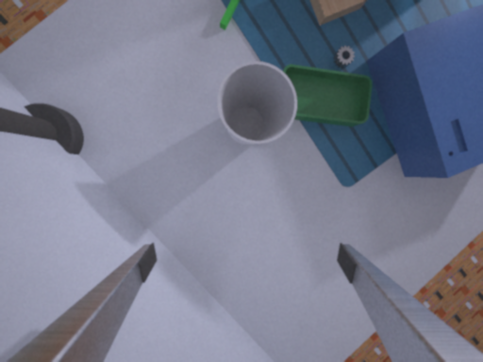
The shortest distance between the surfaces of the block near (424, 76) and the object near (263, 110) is 19.0 cm.
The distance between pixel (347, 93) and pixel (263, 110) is 15.0 cm.
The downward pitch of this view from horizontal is 84°.
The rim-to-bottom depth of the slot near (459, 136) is 0.5 cm.
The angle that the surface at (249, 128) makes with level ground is 0°.
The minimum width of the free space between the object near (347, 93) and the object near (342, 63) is 1.8 cm.
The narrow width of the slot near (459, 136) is 1.3 cm.
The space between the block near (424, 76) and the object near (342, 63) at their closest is 3.0 cm.
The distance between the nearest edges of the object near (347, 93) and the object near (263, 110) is 1.9 cm.
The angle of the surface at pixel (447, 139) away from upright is 90°.
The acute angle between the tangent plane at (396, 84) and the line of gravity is 0°.
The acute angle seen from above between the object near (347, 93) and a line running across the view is 5°.
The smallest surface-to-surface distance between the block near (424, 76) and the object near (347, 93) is 2.2 cm.
